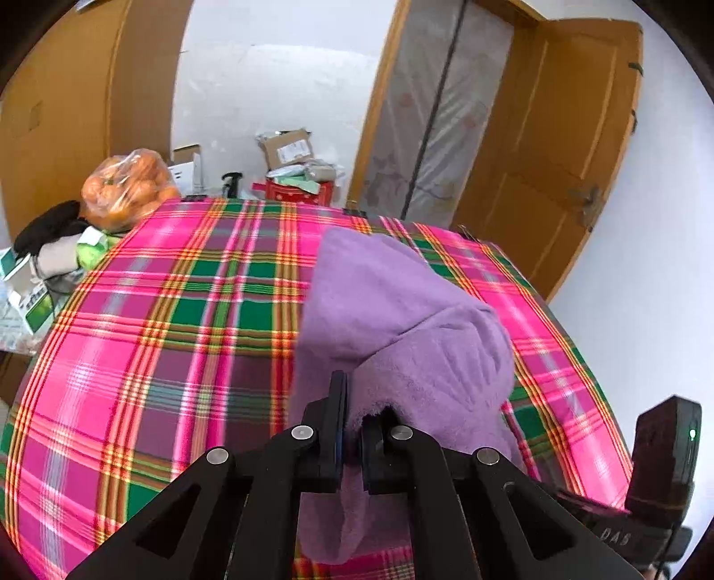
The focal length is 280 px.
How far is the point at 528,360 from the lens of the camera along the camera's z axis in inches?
12.19

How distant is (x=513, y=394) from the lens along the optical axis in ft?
0.85

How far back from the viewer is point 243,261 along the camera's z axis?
0.33 metres

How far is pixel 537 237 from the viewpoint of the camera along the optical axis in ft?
3.39

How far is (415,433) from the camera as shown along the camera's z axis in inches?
3.06

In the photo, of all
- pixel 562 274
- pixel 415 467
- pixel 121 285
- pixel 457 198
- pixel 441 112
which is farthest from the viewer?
pixel 457 198

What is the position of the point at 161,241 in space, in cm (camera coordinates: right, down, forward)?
(-29.5, -10.0, 33.4)

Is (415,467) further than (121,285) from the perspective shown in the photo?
No

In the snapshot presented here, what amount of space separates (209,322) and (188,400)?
9.0 cm

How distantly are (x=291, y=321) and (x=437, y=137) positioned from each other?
166.4cm

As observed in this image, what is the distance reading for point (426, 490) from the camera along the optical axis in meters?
0.05

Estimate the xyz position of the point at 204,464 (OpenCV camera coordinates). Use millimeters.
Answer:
(-42, 43, 58)

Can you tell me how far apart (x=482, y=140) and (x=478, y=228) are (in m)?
0.61

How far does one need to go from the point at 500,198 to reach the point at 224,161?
1.45 metres

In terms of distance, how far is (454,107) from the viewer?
1.28 meters

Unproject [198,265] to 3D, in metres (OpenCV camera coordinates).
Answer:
(-0.201, -0.053, 0.310)

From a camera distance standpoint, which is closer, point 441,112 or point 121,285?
point 121,285

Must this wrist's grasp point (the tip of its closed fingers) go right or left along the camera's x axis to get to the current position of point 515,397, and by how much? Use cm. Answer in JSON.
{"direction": "right", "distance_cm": 17.6}

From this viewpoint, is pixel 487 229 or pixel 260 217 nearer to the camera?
pixel 260 217

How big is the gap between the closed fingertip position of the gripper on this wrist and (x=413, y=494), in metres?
0.08

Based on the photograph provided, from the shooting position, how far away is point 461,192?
1.71 m

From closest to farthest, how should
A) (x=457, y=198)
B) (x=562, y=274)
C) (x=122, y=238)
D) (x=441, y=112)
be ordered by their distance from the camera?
(x=122, y=238) < (x=562, y=274) < (x=441, y=112) < (x=457, y=198)

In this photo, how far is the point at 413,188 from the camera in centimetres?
165.0

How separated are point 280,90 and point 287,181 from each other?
472mm

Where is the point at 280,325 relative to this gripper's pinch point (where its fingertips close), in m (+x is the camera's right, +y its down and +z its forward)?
(-0.075, -0.016, 0.137)

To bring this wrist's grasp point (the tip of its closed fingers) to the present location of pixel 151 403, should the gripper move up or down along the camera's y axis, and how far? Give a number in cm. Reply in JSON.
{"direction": "down", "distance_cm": 4.5}

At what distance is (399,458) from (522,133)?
5.321 feet
